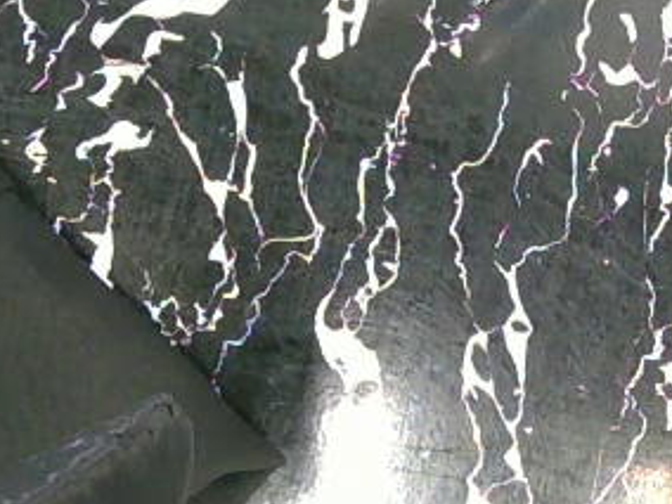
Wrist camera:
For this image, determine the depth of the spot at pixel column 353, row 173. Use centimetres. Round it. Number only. 33
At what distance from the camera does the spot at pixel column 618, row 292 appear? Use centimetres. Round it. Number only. 34
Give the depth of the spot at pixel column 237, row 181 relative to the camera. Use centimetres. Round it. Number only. 32
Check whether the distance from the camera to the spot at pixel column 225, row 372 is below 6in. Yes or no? no
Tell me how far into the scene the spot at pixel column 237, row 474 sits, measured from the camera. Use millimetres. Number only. 287
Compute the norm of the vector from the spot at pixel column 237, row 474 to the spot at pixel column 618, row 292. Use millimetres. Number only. 156
